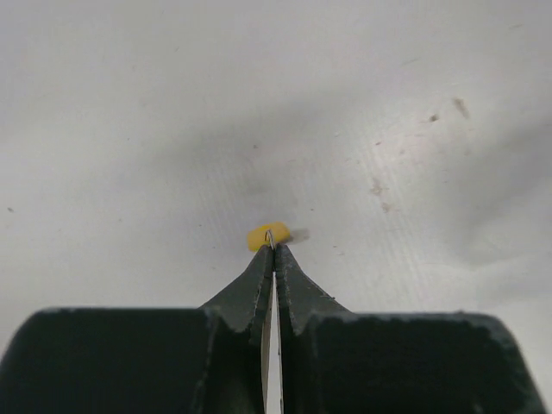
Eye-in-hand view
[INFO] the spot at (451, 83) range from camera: 19.8 centimeters
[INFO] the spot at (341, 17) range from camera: 20.1 centimeters
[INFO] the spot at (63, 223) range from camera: 24.9 centimeters
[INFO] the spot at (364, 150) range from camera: 21.1 centimeters
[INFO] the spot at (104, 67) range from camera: 22.6 centimeters
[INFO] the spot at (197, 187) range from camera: 23.0 centimeters
